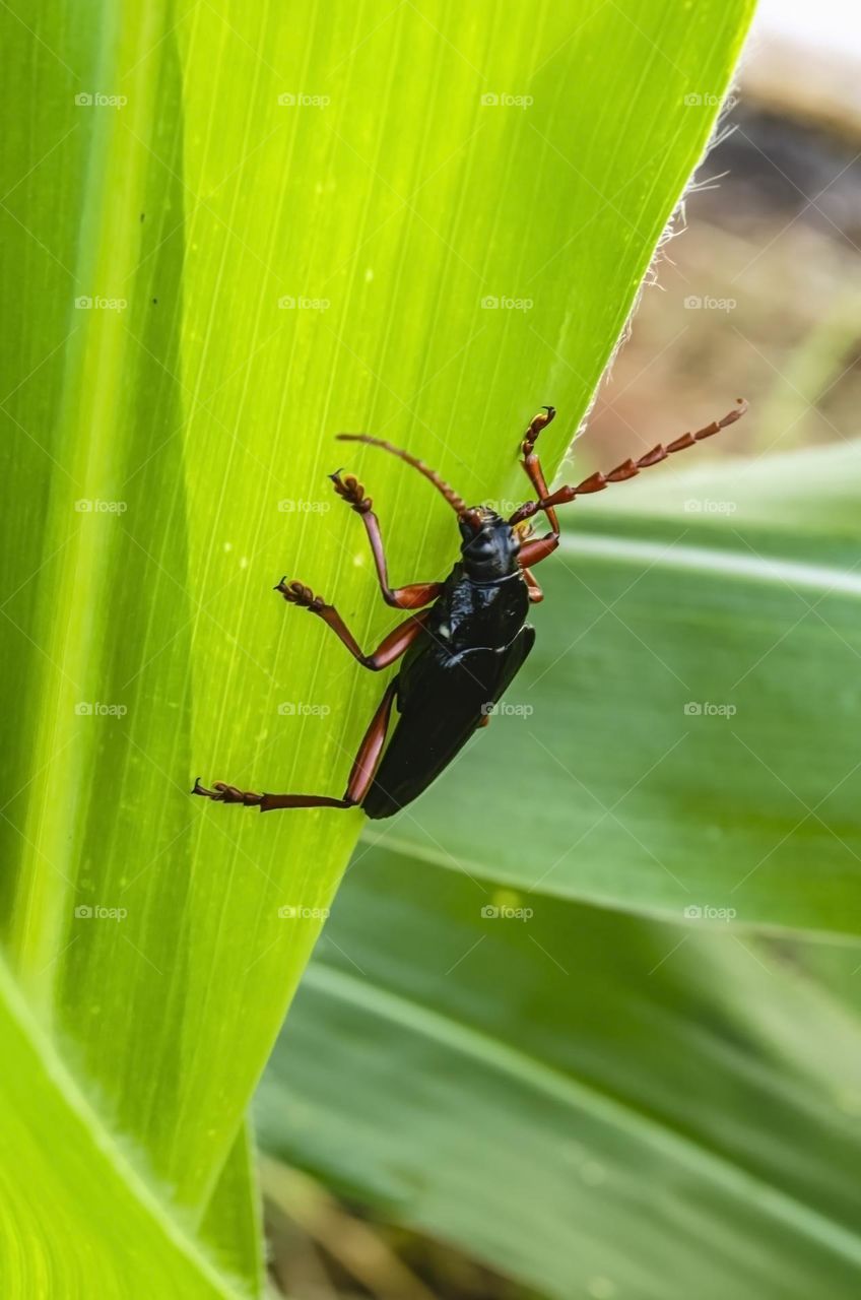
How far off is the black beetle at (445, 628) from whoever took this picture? 8.9 cm
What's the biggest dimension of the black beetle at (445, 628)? 4.9 cm
